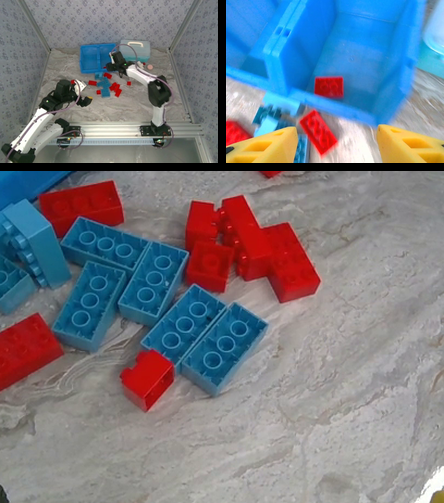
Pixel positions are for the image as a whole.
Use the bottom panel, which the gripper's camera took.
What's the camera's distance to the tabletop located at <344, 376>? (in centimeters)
About 32.5 centimeters.
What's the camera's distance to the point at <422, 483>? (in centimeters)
About 29.3 centimeters.
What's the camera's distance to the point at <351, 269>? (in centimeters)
About 37.2 centimeters.
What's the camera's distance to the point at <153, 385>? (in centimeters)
About 27.9 centimeters.
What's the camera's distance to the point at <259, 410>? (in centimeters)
About 30.6 centimeters.
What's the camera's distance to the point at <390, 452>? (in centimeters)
About 30.0 centimeters.
